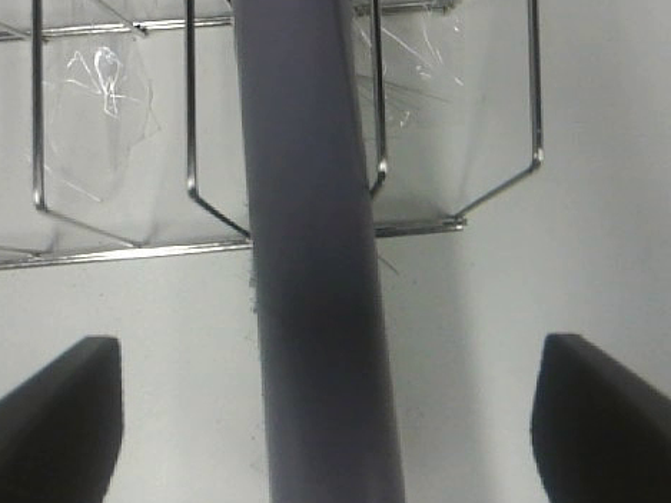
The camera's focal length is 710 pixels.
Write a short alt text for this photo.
Dark bar and wire rack on a pale surface
depth of the spot at x=168, y=205
In millimetres, please. Roughly is fine.
257 millimeters.
Depth estimate for the spot at x=407, y=222, please. In millimetres, please. Roughly is fine.
257 millimeters.
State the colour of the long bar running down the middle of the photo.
The long bar is dark grey.
Tell me the distance from the viewpoint to the spot located at x=306, y=239. In millimetres, please. Roughly is fine.
160 millimeters.
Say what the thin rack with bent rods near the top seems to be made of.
It seems to be made of shiny metal wire.
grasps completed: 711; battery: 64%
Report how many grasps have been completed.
711 grasps
